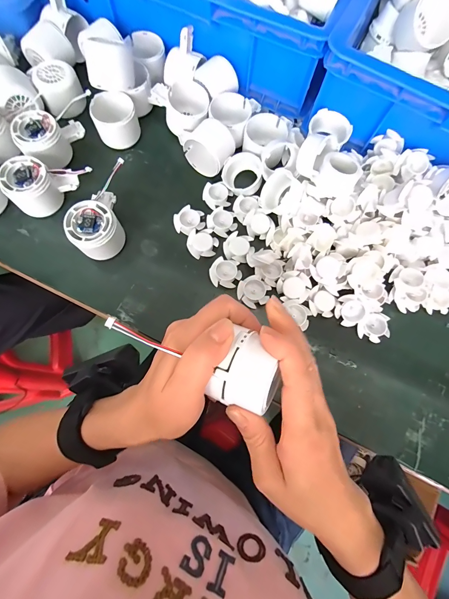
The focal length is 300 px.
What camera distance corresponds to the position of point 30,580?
0.161m

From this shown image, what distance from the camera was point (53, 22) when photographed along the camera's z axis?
42.2 centimetres

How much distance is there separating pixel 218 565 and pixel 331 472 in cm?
10.5

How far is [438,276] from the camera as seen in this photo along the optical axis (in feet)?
1.232

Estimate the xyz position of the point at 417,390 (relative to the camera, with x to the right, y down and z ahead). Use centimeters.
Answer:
(23.1, 10.9, 35.3)

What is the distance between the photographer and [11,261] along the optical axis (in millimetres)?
385

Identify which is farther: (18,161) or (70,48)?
(70,48)

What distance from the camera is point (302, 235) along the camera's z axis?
381 mm

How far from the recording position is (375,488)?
243mm

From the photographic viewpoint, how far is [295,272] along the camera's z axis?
14.44 inches

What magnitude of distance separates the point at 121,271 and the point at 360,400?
1.102 feet

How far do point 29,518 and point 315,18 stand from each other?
1.963 ft

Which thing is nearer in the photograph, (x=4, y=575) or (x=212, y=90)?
(x=4, y=575)

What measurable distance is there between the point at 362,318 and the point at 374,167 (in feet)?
0.662

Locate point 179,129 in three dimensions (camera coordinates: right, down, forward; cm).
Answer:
(-6.4, -24.3, 42.3)

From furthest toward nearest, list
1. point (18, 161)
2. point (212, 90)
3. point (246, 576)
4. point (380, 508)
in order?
point (212, 90) > point (18, 161) > point (380, 508) > point (246, 576)

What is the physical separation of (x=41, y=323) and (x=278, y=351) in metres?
0.613

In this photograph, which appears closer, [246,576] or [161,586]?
[161,586]

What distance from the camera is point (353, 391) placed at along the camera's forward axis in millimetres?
352

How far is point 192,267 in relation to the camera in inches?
15.30

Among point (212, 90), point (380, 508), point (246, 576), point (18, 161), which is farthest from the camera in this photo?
point (212, 90)

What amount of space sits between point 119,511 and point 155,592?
0.051m

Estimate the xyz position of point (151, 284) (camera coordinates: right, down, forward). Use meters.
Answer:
(-0.093, -0.019, 0.380)
